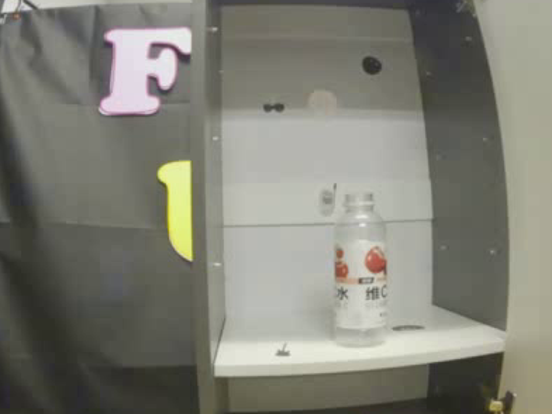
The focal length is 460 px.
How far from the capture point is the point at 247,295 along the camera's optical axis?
83.5cm

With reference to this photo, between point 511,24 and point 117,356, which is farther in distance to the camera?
point 117,356

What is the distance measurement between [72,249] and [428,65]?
124.0 centimetres

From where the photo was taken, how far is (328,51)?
88.4 centimetres

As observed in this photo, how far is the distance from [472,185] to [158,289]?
3.557 feet

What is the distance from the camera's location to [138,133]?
1.552 metres

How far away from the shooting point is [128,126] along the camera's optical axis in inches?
61.03

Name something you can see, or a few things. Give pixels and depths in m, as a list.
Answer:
- cabinet [347, 209]: 0.600 m
- bottle [359, 271]: 0.573 m

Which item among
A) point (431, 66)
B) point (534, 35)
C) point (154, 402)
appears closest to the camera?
point (534, 35)

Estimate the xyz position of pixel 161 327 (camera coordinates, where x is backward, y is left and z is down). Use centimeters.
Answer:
(-139.2, 37.0, 45.0)

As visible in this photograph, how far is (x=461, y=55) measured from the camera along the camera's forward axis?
663mm

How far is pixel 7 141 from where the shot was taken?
1.389m

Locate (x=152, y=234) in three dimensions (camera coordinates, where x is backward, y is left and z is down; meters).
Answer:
(-1.471, 0.413, 0.106)

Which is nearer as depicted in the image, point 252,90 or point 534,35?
point 534,35

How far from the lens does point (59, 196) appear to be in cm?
142.0

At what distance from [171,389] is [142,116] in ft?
3.607

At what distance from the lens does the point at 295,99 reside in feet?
2.857

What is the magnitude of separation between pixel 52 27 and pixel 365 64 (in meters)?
1.398
